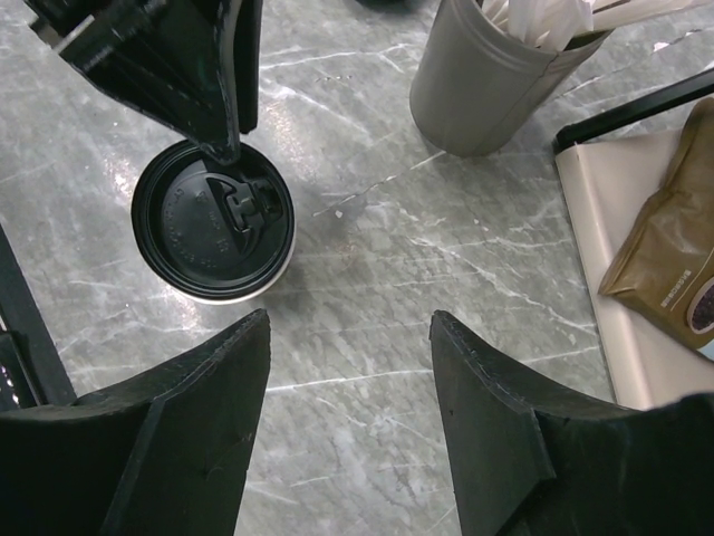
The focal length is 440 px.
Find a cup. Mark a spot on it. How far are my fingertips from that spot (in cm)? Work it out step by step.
Where the fingertips would meet: pixel (350, 319), depth: about 14.9 cm
Cup: pixel (212, 221), depth: about 26.0 cm
Ahead = object depth - fingertip depth = 26.0 - 14.9 = 11.1 cm
Right of the fingertips: about -8.6 cm
Down from the fingertips: about -4.4 cm
Distance = sqrt(ahead^2 + right^2 + down^2) = sqrt(11.1^2 + (-8.6)^2 + (-4.4)^2) = 14.7 cm
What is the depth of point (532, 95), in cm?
29.5
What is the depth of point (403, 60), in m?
0.41
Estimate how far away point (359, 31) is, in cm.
40.6
